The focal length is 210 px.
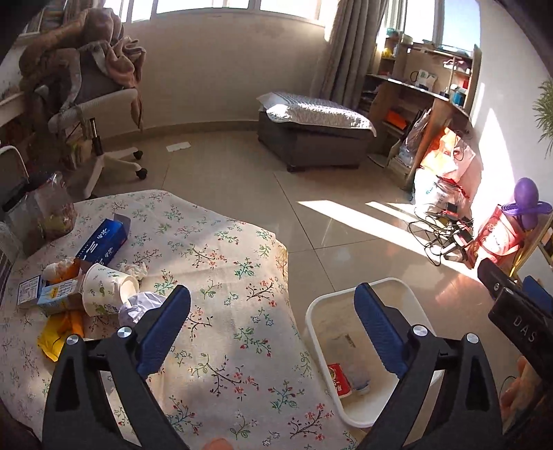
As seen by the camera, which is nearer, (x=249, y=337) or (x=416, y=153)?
(x=249, y=337)

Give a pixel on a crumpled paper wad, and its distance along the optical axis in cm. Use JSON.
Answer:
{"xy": [138, 308], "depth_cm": 17.9}

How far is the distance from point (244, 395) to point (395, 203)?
3.924 feet

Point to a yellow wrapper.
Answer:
(57, 334)

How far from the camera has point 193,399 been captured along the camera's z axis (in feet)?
0.574

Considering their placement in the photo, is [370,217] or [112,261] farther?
[370,217]

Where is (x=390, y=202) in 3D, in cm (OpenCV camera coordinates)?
(66.3, -15.1, 107.0)

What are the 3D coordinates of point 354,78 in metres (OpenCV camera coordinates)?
(0.639, -1.182, 1.274)

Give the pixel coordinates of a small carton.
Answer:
(52,294)

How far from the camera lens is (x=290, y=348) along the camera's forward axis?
0.239 m

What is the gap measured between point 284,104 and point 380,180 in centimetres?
78.8

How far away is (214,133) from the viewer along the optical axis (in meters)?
1.540

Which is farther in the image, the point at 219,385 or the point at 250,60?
the point at 250,60

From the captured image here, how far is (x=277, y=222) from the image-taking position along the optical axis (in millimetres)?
835

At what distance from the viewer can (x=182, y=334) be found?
0.774ft

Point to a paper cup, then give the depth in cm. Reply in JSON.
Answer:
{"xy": [104, 289], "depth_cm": 21.3}

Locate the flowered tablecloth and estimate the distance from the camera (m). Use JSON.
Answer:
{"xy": [221, 312], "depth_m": 0.266}

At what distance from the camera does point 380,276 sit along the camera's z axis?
68.1cm

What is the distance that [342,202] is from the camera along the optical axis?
99.1cm

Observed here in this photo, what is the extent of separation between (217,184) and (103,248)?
75.6cm

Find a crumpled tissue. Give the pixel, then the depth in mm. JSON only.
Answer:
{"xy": [133, 268], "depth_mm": 275}

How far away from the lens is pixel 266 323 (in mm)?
260

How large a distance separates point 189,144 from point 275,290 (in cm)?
137.2
